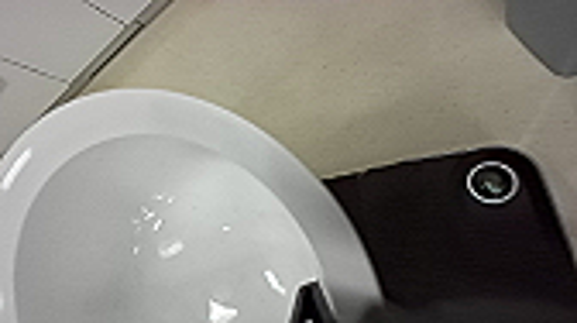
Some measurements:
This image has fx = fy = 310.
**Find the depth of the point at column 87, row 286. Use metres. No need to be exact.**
0.18 metres

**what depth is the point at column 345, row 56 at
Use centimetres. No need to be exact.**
88 centimetres

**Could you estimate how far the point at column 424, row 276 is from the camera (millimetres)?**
396 millimetres

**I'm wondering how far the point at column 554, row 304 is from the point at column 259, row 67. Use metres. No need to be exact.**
0.91 metres

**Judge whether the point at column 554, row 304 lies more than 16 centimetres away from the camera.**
yes

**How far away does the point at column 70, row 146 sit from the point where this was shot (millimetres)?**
189 millimetres

